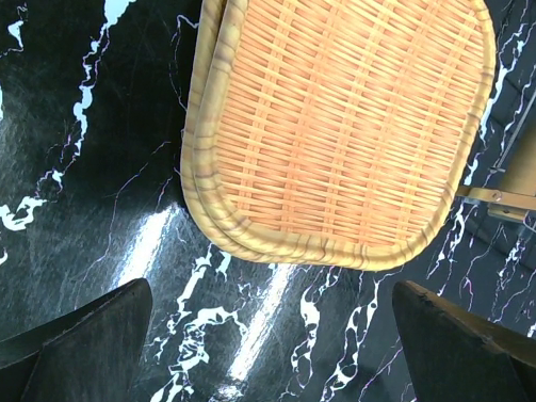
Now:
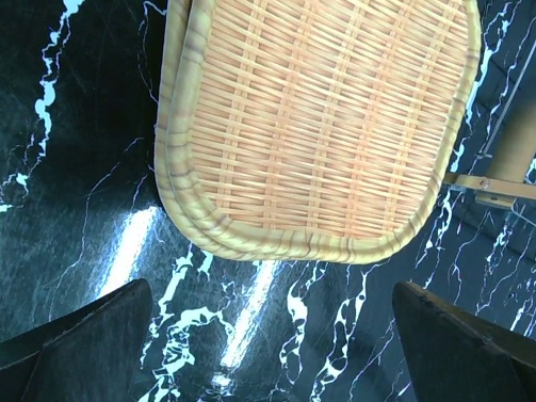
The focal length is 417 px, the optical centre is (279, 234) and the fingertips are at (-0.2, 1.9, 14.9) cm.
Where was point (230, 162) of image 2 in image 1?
[252, 167]
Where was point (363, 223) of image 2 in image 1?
[377, 231]
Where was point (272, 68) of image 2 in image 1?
[294, 80]
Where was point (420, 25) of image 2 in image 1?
[437, 42]
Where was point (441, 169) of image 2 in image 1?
[454, 181]
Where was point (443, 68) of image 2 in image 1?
[459, 84]
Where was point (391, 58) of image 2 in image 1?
[408, 73]
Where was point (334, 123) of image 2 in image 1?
[351, 133]
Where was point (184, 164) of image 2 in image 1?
[209, 167]
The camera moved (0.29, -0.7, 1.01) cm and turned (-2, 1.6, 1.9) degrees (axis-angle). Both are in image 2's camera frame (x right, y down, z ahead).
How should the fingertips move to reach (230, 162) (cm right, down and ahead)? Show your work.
In image 1: (252, 167)
Lens distortion: small
With the camera's turn undone = (252, 167) rotated by (2, -1.6, -1.9) degrees = (238, 153)
Shift in y = 153 − 162 = -9 px, too small to triangulate
Estimated depth ≈ 23.0 cm
Right of the camera = (x − centre x) × depth ÷ focal length = (230 − 279) × 23.0 ÷ 417 = -2.7 cm
Down from the camera = (y − centre y) × depth ÷ focal length = (162 − 234) × 23.0 ÷ 417 = -4.0 cm
Offset = (right, down, depth) − fingertips = (-2.7, -4.0, 23.0) − (-0.2, 1.9, 14.9) = (-2.5, -5.9, 8.1) cm
If I closed now, would that point be between the fingertips? no
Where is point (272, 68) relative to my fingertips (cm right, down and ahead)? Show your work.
In image 1: (294, 80)
Lens distortion: small
With the camera's turn undone = (294, 80) rotated by (2, -1.6, -1.9) degrees = (277, 63)
Shift in x = 277 − 272 = 5 px, too small to triangulate
Estimated depth ≈ 23.0 cm
Right of the camera = (x − centre x) × depth ÷ focal length = (272 − 279) × 23.0 ÷ 417 = -0.4 cm
Down from the camera = (y − centre y) × depth ÷ focal length = (68 − 234) × 23.0 ÷ 417 = -9.2 cm
Offset = (right, down, depth) − fingertips = (-0.4, -9.2, 23.0) − (-0.2, 1.9, 14.9) = (-0.2, -11.1, 8.1) cm
If I closed now, would that point be between the fingertips? no
